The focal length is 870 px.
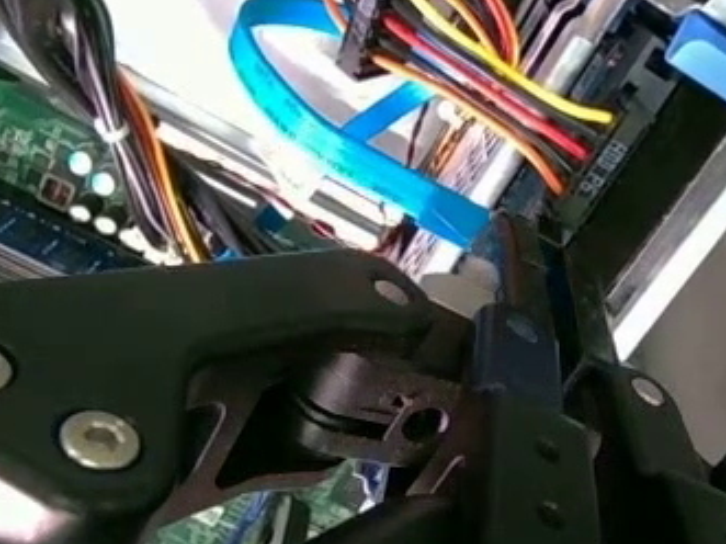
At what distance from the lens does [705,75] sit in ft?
0.457

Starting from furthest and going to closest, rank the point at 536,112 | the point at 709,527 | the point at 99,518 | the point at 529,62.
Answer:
the point at 529,62 → the point at 536,112 → the point at 709,527 → the point at 99,518

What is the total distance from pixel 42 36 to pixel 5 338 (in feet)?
0.538

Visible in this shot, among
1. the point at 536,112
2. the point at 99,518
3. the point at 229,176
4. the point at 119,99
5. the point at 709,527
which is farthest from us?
the point at 229,176

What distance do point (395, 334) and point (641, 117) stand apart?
6.5 cm

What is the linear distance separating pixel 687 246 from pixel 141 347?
4.35 inches

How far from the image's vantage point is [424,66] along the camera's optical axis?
155 millimetres

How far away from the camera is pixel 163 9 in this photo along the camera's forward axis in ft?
1.011

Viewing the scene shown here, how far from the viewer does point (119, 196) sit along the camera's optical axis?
31.6cm

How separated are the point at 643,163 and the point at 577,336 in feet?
0.137

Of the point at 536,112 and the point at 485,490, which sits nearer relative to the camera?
the point at 485,490

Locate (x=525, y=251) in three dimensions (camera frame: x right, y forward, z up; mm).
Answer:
(28, 146, 4)

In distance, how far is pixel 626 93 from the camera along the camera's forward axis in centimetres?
14.8

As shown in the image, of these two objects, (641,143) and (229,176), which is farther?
(229,176)

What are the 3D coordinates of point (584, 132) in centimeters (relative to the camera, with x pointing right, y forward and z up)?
(3.8, 14.8, 2.4)

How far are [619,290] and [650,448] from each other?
0.062 m

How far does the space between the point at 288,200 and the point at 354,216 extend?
2.0cm

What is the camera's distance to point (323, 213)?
260mm

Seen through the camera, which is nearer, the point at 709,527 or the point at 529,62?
the point at 709,527

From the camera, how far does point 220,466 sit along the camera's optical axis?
4.03 inches

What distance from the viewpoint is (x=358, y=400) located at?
11.1cm

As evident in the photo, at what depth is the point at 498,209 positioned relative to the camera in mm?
172

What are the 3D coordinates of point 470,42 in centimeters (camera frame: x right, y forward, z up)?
(1.9, 15.1, 3.9)
